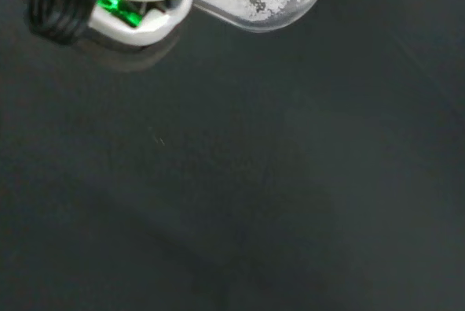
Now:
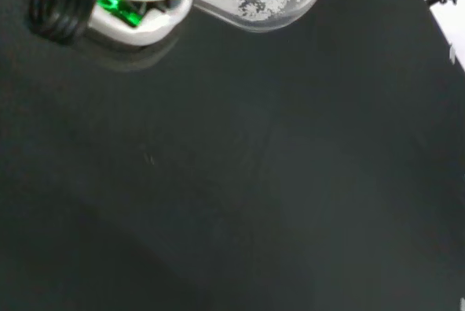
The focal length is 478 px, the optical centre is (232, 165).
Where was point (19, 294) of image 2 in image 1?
[33, 284]
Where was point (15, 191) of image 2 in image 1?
[20, 182]
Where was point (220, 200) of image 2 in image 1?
[237, 177]
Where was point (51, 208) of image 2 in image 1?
[59, 196]
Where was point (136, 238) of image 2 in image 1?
[150, 220]
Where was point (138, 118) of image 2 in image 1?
[142, 99]
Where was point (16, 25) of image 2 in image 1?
[7, 15]
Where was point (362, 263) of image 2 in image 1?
[397, 232]
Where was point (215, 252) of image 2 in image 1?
[236, 230]
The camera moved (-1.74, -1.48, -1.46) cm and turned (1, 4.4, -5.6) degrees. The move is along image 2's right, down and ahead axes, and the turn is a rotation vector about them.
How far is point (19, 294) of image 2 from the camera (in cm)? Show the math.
In image 1: (33, 284)
Lens distortion: small
Without the rotation = (33, 284) rotated by (-1, -4.4, 5.6) degrees = (-24, 275)
Parallax in x = -24 − 19 = -43 px
Pixels from centre = -24 − 232 = -256 px
Depth = (focal length × move right − pixels from centre × move ahead) / parallax = (478 × (-1.74) − (-256) × (-1.46)) / (-43) = (-831.72 − 373.76) / (-43) = -1205.48 / (-43) = 28.0 cm
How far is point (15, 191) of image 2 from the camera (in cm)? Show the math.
In image 1: (20, 182)
Lens distortion: small
Without the rotation = (20, 182) rotated by (-1, -4.4, 5.6) degrees = (-27, 168)
Parallax in x = -27 − 15 = -42 px
Pixels from centre = -27 − 232 = -259 px
Depth = (focal length × move right − pixels from centre × move ahead) / parallax = (478 × (-1.74) − (-259) × (-1.46)) / (-42) = (-831.72 − 378.14) / (-42) = -1209.86 / (-42) = 28.8 cm
